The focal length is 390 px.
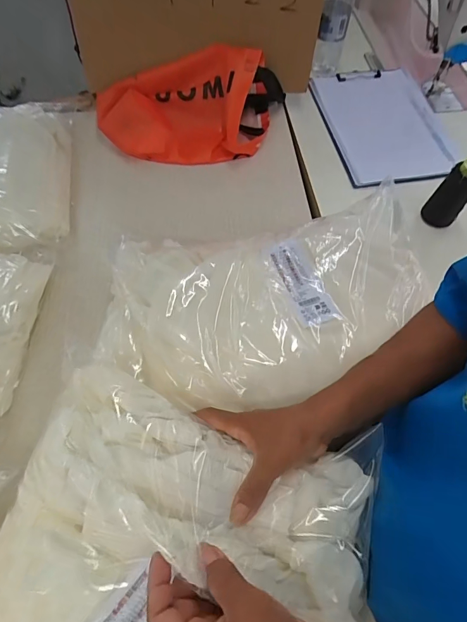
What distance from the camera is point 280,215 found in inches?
25.26

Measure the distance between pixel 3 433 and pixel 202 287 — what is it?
12.13 inches

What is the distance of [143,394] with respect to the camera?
1.297ft

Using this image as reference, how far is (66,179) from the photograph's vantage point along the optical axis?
0.62m

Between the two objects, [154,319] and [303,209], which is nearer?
[154,319]

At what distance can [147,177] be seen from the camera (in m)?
0.66

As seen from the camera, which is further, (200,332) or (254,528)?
(200,332)

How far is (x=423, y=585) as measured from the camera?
0.28 meters

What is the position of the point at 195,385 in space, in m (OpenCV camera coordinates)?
(-0.043, 0.083, 0.435)

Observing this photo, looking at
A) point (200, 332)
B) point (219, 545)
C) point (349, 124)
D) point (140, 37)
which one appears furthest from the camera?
point (349, 124)

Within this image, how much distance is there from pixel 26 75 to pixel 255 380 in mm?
1881

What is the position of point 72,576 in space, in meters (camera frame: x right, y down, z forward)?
(-0.143, 0.236, 0.344)

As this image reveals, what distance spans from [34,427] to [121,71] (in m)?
0.61

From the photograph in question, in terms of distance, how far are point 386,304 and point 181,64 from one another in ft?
1.66

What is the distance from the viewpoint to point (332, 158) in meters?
0.70

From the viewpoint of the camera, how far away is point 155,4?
0.58 metres

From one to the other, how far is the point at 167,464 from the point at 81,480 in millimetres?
81

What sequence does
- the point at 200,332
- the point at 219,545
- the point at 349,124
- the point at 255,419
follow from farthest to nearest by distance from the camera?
the point at 349,124
the point at 200,332
the point at 255,419
the point at 219,545

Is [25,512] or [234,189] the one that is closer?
[25,512]

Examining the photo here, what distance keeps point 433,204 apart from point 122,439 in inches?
22.59

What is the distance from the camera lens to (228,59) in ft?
2.01

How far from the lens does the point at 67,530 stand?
0.36 m

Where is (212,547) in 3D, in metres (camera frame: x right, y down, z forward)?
(-0.017, 0.190, 0.311)
